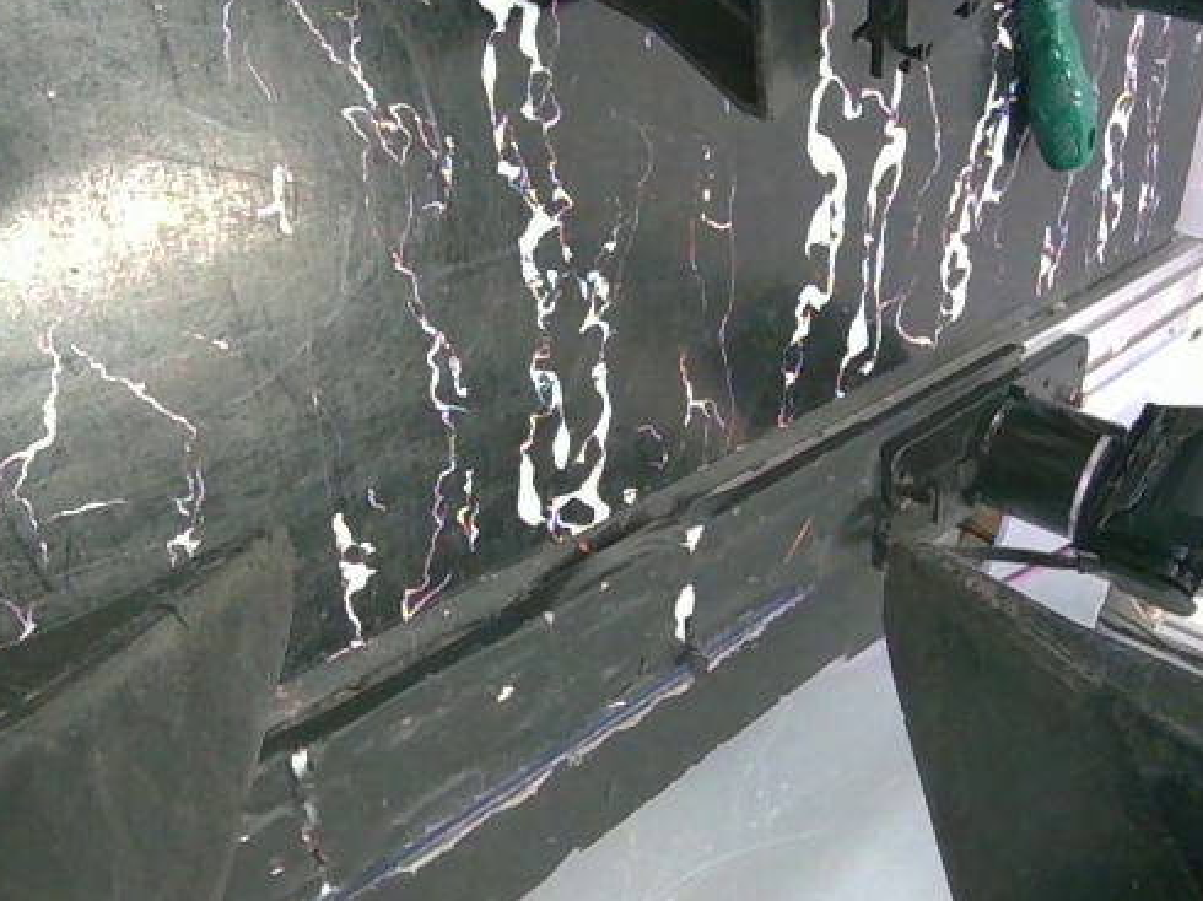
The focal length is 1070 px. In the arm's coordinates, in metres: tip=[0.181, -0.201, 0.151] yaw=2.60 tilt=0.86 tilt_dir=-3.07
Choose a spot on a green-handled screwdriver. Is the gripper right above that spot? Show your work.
Green-handled screwdriver: pixel (1056, 74)
Spot straight below the gripper: (164, 320)
Offset right in the image ≈ 0.388 m
Offset up in the image ≈ 0.029 m
Image right, in the arm's axes = (cos(yaw), sin(yaw)) = (cos(2.60), sin(2.60)) = (-0.857, 0.516)
Image up, in the arm's axes = (-sin(yaw), cos(yaw)) = (-0.516, -0.857)
Move = offset right × image right + offset up × image up = 0.388 × (-0.857, 0.516) + 0.029 × (-0.516, -0.857) = (-0.347, 0.175) m
Target = tip + move = (0.181, -0.201) + (-0.347, 0.175) = (-0.166, -0.026) m
Length of the move = √((-0.347)² + 0.175²) = 0.389 m
Lined up (within 0.02 m)? 0.389 ≥ 0.02, so no
